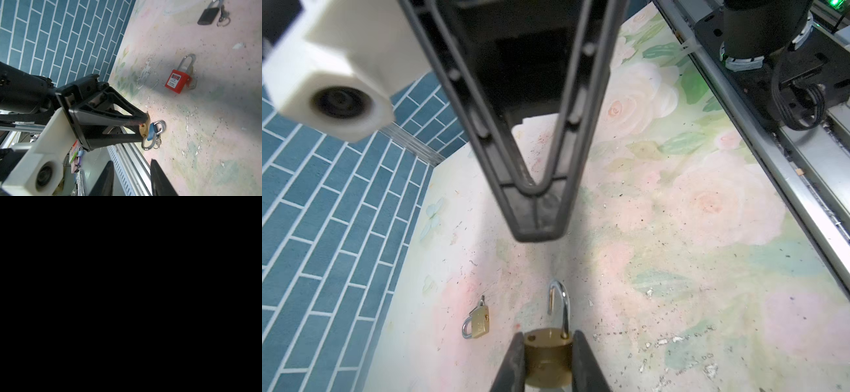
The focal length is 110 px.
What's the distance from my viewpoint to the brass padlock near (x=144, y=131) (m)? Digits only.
0.127

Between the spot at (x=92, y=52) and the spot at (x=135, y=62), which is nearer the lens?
spot at (x=135, y=62)

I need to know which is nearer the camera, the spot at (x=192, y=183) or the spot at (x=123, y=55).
spot at (x=192, y=183)

